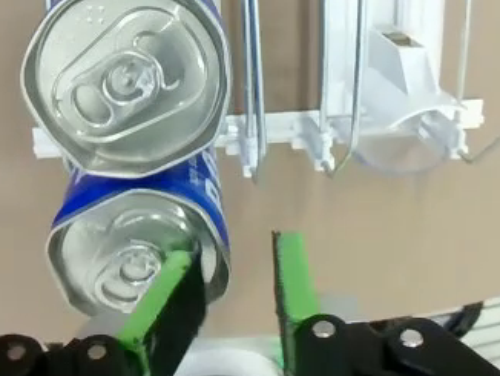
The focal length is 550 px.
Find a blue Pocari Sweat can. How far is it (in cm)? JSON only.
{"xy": [126, 65], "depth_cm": 13.1}
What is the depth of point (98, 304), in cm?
15.3
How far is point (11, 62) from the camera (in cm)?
27.0
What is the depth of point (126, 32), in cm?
12.9
